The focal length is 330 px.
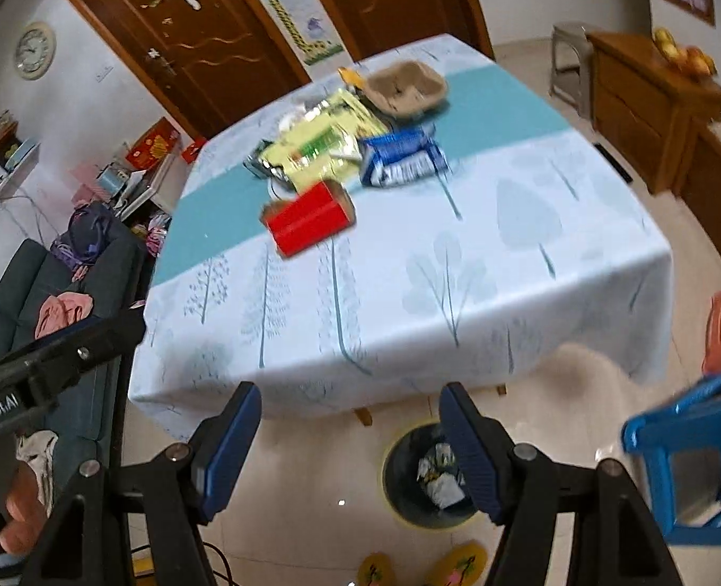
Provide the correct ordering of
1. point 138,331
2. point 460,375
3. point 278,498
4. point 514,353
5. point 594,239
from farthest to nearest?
1. point 278,498
2. point 460,375
3. point 514,353
4. point 594,239
5. point 138,331

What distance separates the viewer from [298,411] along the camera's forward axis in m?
0.394

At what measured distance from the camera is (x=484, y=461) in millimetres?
74

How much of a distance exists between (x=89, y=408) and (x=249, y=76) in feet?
7.241

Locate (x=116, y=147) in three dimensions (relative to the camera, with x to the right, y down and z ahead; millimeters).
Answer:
(-1795, -1100, 1727)

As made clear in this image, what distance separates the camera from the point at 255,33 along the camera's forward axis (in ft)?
4.939

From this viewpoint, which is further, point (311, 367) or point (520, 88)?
point (520, 88)

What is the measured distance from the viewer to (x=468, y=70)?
42.0cm

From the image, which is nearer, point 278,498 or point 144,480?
point 144,480

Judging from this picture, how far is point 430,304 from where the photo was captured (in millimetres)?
257

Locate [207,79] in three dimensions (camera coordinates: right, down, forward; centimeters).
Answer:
(-104.0, -148.8, 170.8)

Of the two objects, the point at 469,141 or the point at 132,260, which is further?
the point at 132,260

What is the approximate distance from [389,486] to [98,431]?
138.6cm

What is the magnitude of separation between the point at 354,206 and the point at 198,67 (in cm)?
220.2

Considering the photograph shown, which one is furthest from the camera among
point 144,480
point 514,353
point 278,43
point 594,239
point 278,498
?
point 278,43

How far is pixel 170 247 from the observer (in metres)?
0.501

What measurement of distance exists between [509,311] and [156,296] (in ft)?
1.601

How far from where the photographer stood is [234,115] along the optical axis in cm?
199.7

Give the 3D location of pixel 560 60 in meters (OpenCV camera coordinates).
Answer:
(1.105, -1.279, 1.177)

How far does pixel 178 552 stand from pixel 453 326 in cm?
23.3

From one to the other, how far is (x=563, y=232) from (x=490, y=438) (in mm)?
227

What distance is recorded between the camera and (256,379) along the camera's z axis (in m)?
0.297

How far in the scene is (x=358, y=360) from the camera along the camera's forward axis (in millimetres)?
273
